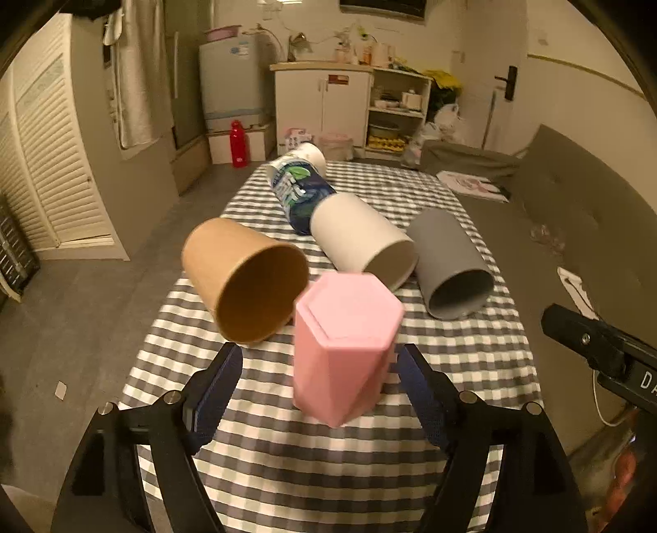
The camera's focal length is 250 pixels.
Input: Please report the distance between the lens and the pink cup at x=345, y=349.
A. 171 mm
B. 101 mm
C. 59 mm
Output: B. 101 mm
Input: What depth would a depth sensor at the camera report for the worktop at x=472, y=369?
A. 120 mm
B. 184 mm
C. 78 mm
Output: B. 184 mm
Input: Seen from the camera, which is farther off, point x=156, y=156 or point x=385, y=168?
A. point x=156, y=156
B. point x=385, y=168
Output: A. point x=156, y=156
